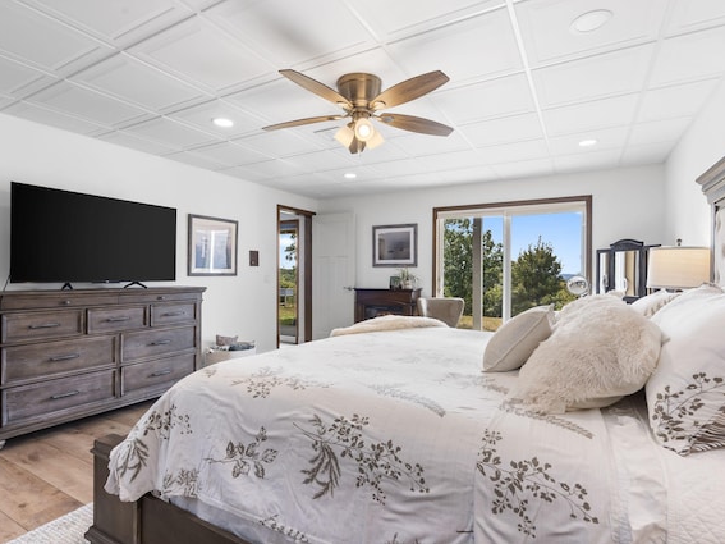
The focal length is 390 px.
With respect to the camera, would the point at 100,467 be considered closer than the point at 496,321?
Yes

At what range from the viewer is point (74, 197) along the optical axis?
3350mm

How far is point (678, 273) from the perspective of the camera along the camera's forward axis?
255cm

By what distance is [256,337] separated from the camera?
5.41 metres

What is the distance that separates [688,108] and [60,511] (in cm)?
470

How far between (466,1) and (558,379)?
66.8 inches

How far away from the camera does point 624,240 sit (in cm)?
425

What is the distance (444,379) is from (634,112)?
2786 millimetres

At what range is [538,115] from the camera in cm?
303

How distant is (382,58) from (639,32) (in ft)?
4.40

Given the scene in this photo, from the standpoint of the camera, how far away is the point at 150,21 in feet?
6.55

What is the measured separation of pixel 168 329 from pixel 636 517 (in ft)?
12.6

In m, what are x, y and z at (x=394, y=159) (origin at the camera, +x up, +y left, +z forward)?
(1.21, -0.35, 4.21)

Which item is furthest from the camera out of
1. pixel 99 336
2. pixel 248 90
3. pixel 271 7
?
pixel 99 336

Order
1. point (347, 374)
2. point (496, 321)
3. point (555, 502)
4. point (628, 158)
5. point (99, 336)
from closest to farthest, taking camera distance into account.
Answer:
point (555, 502), point (347, 374), point (99, 336), point (628, 158), point (496, 321)

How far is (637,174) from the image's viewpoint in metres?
4.36

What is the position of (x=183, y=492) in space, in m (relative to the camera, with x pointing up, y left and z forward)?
(-0.77, 0.63, 1.40)

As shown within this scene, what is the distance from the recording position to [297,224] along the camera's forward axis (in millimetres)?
6946

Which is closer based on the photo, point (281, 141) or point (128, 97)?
point (128, 97)

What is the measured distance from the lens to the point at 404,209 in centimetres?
582

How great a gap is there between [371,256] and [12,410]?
4347 millimetres

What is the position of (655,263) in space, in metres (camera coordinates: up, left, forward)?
(0.06, -2.07, 2.70)

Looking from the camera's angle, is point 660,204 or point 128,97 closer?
point 128,97
